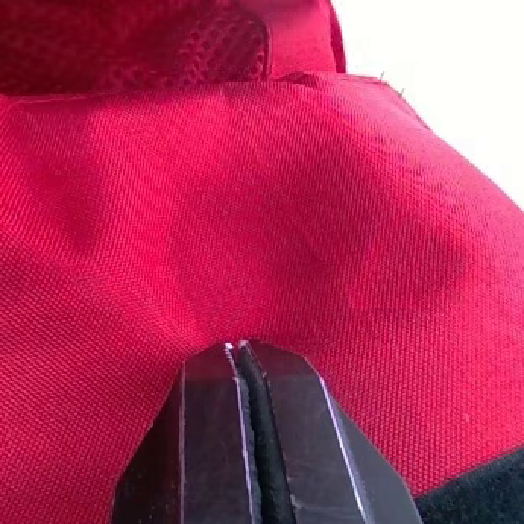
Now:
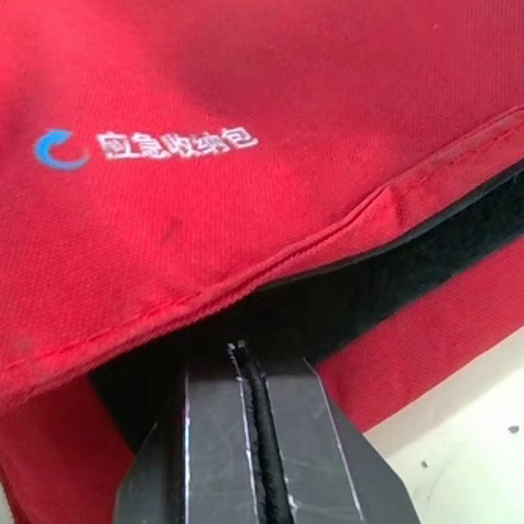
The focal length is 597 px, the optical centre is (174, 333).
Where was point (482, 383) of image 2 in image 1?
out of view
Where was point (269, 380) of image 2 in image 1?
on the gripper
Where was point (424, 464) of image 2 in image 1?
out of view
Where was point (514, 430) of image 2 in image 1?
out of view
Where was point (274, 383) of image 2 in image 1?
on the gripper
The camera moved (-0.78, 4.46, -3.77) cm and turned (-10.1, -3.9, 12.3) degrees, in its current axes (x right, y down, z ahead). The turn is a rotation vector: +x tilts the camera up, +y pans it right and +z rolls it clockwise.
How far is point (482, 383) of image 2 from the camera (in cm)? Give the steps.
Same point in image 1: out of view, so can't triangulate
Depth: about 12.5 cm
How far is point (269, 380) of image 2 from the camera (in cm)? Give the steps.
Same point in image 1: it moves with the camera, so can't triangulate
Depth: about 7.7 cm
